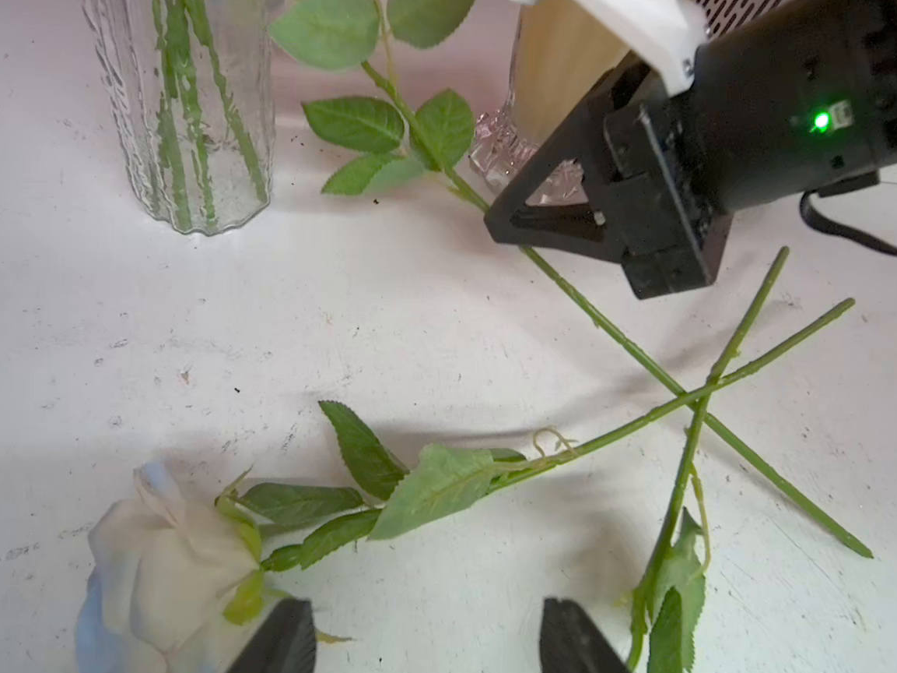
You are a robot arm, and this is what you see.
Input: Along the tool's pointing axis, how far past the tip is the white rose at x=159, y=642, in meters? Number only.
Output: 0.034
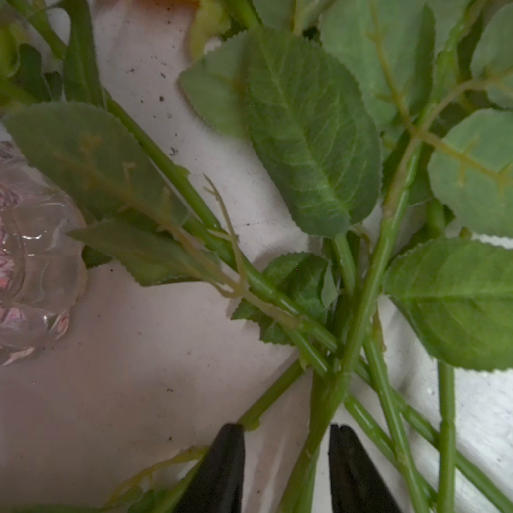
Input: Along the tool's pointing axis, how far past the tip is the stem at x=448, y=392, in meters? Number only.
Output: 0.018
